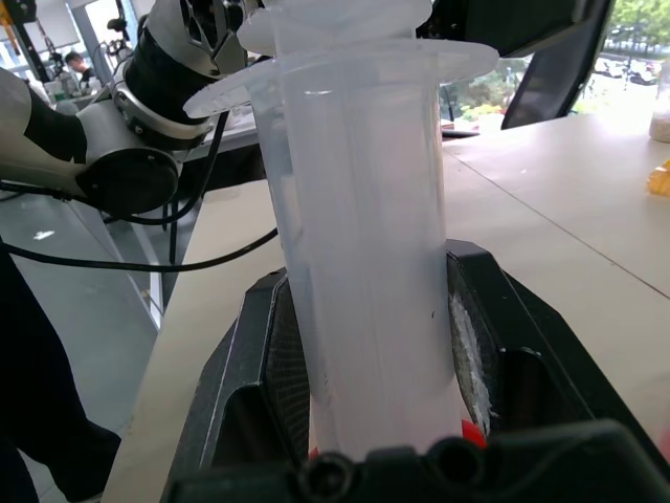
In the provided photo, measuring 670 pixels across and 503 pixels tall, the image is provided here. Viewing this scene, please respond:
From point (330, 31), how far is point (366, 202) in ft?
0.098

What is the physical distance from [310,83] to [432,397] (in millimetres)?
66

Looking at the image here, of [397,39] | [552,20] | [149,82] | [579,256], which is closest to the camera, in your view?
[397,39]

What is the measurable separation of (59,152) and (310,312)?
0.275m

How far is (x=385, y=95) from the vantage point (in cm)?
7.0

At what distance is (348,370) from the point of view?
0.272ft

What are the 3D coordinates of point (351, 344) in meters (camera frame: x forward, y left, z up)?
(0.081, -0.004, -0.018)

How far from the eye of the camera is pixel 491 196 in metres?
0.487

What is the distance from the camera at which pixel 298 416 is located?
0.237 ft

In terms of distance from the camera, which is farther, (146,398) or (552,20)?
(146,398)

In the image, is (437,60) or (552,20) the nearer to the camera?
(437,60)

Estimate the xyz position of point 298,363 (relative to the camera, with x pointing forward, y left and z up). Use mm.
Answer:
(80, 6, -22)

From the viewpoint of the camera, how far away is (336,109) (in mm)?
70

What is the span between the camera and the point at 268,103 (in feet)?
0.238

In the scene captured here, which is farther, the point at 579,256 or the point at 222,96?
the point at 579,256

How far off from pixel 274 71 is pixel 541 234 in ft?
1.286

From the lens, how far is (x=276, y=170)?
0.252 feet

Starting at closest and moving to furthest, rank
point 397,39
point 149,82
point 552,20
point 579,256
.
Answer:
point 397,39 → point 552,20 → point 149,82 → point 579,256

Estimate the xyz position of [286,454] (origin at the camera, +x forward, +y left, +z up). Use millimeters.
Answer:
(64, 7, -31)

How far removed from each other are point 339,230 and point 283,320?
0.77 inches

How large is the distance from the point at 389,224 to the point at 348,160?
14 millimetres

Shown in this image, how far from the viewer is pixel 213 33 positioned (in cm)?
22.4

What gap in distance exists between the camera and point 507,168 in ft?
1.832
